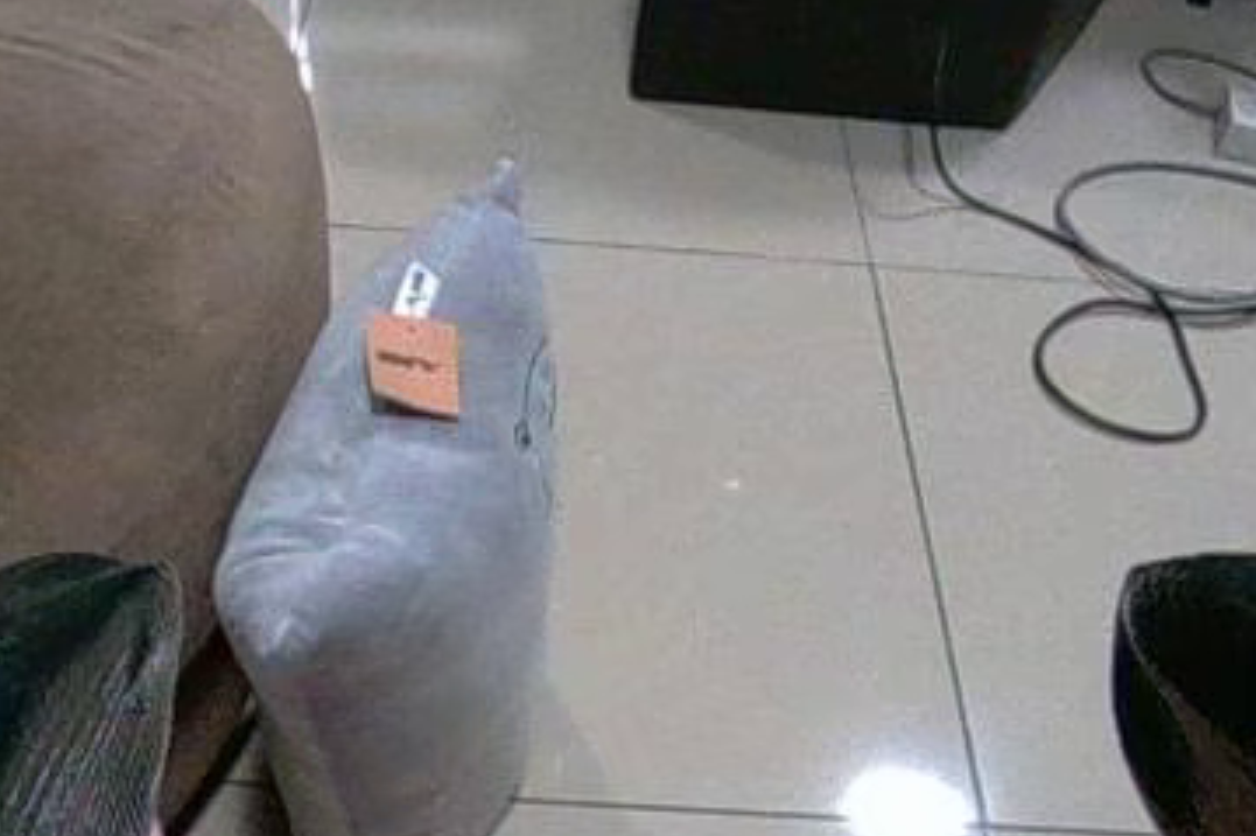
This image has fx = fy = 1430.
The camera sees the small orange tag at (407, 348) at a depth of 24 inches.
